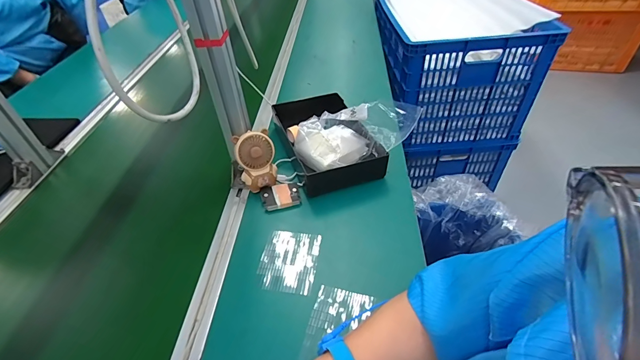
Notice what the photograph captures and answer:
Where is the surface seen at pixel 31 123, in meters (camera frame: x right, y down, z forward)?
(-0.690, -0.134, 0.796)

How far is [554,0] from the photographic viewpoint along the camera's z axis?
2039 millimetres

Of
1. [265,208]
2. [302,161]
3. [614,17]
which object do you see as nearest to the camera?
[265,208]

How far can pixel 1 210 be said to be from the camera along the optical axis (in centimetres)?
62.4

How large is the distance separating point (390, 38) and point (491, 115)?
446 millimetres

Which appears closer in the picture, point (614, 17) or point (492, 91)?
point (492, 91)

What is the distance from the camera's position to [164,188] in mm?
710

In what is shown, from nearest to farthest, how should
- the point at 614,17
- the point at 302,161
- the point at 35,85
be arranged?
the point at 302,161, the point at 35,85, the point at 614,17

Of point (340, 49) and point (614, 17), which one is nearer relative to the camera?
point (340, 49)

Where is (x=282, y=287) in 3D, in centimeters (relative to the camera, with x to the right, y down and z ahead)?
(-5.5, 15.5, 48.3)

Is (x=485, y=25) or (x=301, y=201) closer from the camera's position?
(x=301, y=201)

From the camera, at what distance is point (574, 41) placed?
2.165 metres

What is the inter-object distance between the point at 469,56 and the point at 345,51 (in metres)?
0.385

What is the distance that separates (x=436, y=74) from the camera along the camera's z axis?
1042 millimetres

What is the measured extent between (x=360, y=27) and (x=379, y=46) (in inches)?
4.32

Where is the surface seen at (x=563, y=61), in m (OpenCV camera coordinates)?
(1.650, -0.803, 2.255)

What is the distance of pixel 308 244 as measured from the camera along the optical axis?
54.1 cm

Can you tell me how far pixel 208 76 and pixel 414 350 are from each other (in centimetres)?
47.1

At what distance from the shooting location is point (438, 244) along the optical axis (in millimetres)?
785

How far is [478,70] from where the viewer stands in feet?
3.423

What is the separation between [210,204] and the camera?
0.735 meters

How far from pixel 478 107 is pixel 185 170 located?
0.957 m

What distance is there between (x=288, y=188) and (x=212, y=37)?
27.6 cm
